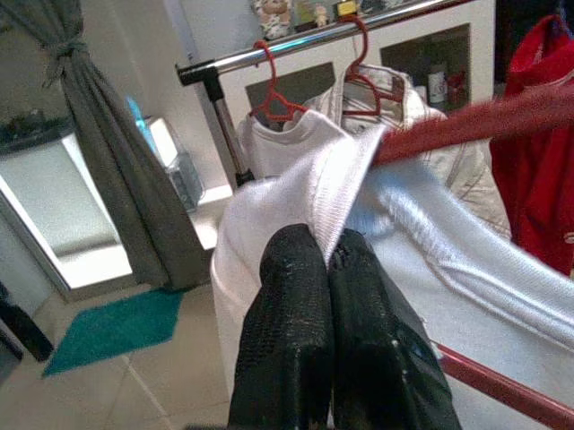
The depth of the point at (x=352, y=74) is 52.5 cm.
The depth of the point at (x=557, y=26) is 54.1 cm.
The depth of the point at (x=384, y=280) is 7.1 cm.
The depth of the point at (x=378, y=319) is 6.1 cm.
